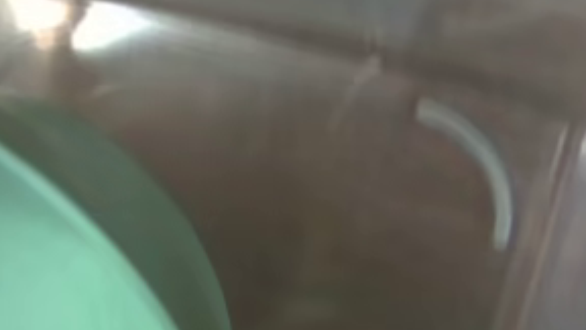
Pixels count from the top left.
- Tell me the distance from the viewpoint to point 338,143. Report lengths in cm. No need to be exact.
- Approximately 17 centimeters.
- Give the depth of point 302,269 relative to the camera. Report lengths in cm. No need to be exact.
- Approximately 17 centimeters.
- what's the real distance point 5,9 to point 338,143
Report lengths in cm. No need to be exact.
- Approximately 10 centimeters.
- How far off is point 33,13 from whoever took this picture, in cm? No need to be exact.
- Approximately 18 centimeters.
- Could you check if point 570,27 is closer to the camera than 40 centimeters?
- Yes.
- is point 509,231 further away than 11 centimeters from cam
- Yes.
